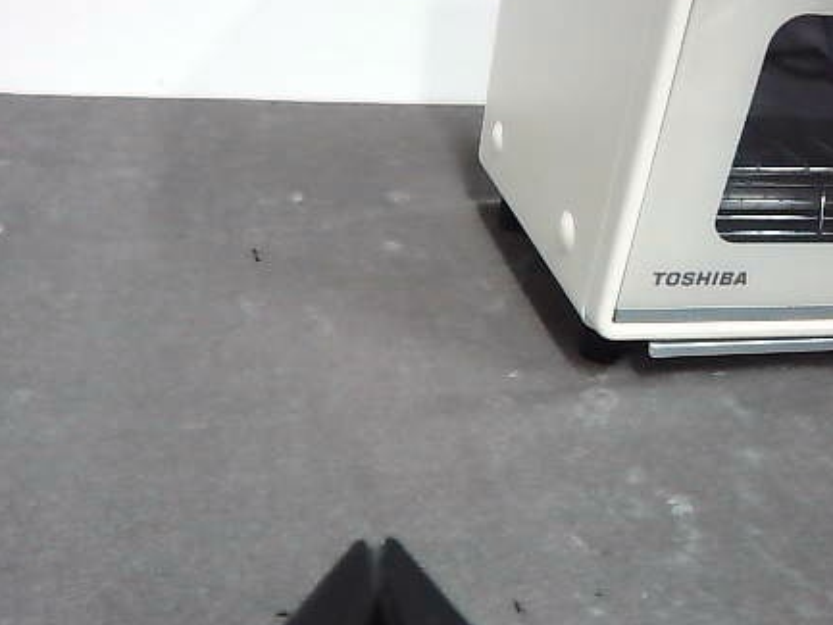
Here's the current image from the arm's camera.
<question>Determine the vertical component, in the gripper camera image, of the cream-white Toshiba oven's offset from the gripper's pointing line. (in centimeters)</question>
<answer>up by 2.9</answer>
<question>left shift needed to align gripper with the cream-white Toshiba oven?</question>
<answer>nope</answer>
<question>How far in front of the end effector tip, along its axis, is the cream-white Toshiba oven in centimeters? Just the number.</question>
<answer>23.2</answer>
